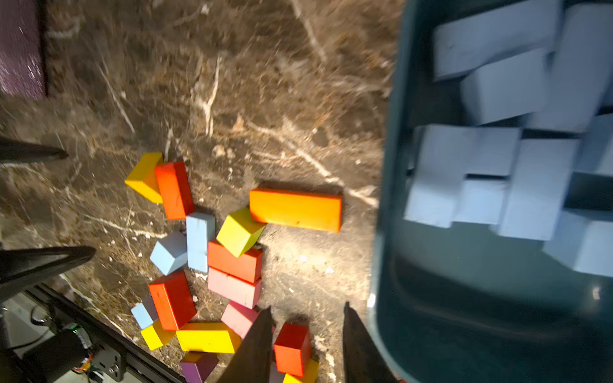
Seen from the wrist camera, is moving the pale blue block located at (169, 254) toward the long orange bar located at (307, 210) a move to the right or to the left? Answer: Right.
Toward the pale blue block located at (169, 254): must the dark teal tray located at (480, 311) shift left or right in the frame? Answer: Left.
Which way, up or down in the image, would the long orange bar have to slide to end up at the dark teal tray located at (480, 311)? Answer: Down.
